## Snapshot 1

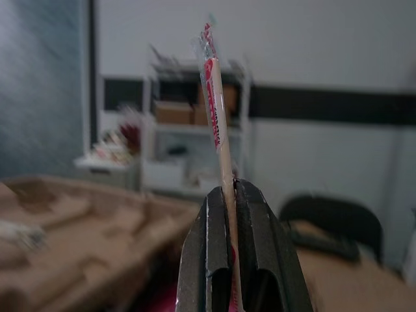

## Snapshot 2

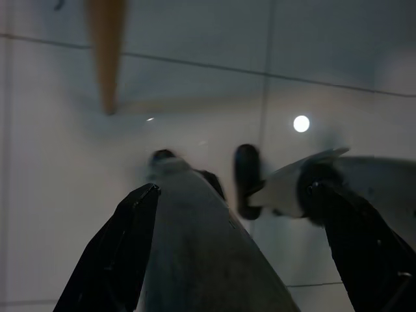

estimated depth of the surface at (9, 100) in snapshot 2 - 54.8 cm
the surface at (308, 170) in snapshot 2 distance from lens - 34.8 cm
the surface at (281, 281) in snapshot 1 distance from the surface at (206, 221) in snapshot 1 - 2.5 cm
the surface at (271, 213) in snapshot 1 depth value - 8.5 cm
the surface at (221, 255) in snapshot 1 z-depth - 6.7 cm
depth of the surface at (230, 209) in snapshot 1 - 8.9 cm
